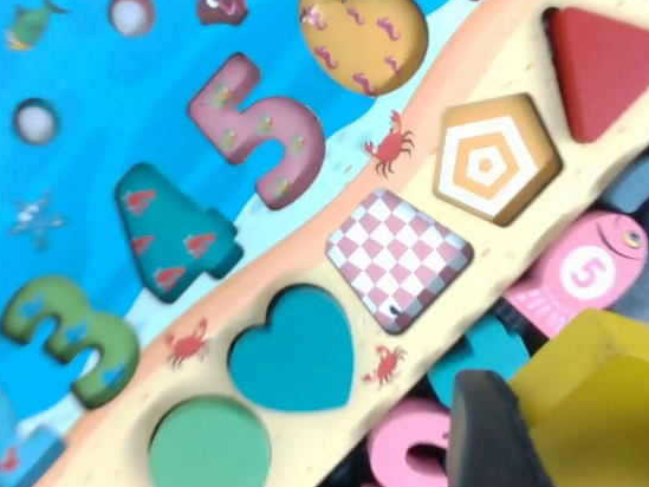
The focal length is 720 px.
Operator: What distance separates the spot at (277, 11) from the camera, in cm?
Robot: 18.5 cm
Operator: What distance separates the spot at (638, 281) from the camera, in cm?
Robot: 19.9 cm
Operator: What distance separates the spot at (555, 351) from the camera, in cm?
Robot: 10.7 cm
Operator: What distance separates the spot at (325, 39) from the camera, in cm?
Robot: 18.8 cm
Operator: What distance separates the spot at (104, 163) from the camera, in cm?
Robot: 18.9 cm
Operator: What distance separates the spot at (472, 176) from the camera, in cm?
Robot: 19.2 cm
